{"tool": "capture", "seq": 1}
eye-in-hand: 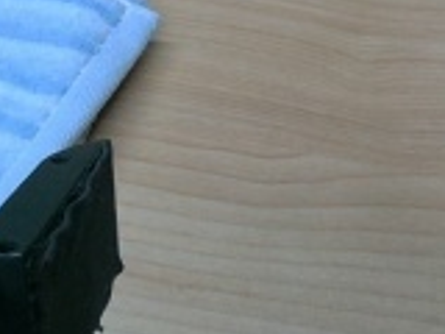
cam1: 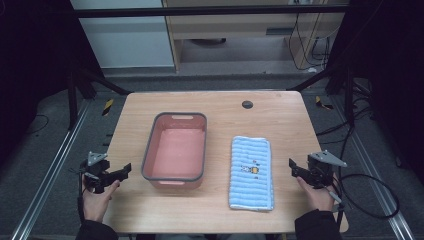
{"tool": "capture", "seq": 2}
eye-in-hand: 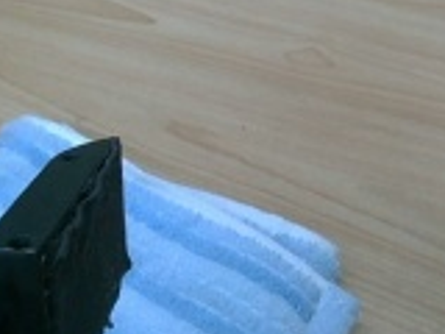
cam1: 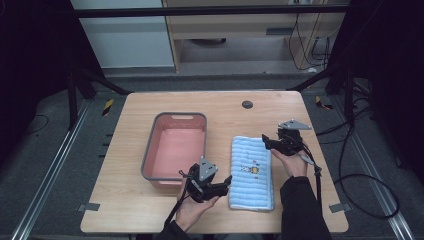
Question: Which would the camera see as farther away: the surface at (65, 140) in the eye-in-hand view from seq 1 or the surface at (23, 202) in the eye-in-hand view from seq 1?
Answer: I'd go with the surface at (65, 140) in the eye-in-hand view from seq 1.

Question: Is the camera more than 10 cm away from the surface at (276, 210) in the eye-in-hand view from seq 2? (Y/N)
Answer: Y

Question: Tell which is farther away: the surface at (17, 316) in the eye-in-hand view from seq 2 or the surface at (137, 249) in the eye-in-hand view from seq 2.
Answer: The surface at (137, 249) in the eye-in-hand view from seq 2, I'd say.

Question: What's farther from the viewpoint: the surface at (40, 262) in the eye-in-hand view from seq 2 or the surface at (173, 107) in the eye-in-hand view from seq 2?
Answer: The surface at (173, 107) in the eye-in-hand view from seq 2, I'd say.

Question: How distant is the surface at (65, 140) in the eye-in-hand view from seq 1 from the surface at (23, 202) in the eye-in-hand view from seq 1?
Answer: Roughly 10.6 cm in a straight line.

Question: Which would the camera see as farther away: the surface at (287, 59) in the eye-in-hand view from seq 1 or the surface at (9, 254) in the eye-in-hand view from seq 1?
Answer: The surface at (287, 59) in the eye-in-hand view from seq 1 is the farther one.

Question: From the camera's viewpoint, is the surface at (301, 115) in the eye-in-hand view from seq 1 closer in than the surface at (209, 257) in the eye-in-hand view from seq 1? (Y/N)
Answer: N

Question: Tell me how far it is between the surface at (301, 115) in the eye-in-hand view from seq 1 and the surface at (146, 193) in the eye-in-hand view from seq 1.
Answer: They're about 5.9 cm apart.

